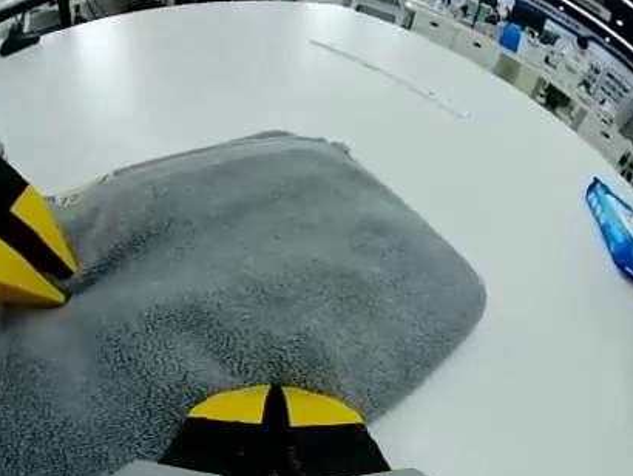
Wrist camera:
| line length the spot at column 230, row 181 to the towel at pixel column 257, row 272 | 6.5 centimetres |
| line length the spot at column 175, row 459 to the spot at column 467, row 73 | 83.4 centimetres |
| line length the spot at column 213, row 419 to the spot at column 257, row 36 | 55.3 centimetres |
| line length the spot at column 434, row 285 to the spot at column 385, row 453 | 8.4 centimetres |
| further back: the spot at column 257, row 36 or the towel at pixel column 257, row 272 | the spot at column 257, row 36 |
